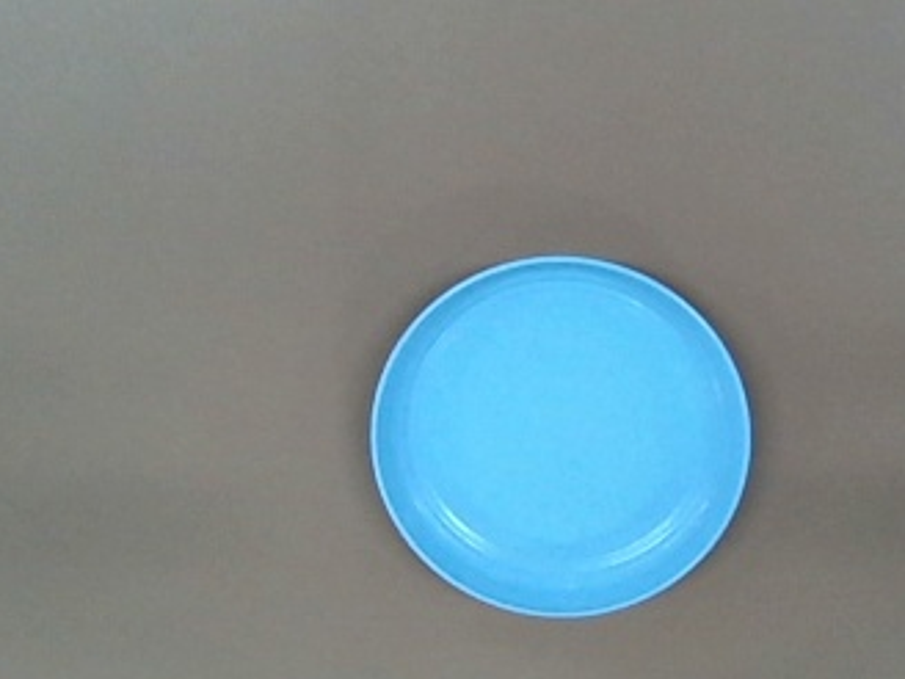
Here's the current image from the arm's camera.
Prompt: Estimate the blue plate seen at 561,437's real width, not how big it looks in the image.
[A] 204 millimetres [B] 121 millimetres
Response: [A]

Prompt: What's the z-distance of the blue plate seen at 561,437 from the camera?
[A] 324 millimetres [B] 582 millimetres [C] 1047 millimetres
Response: [B]

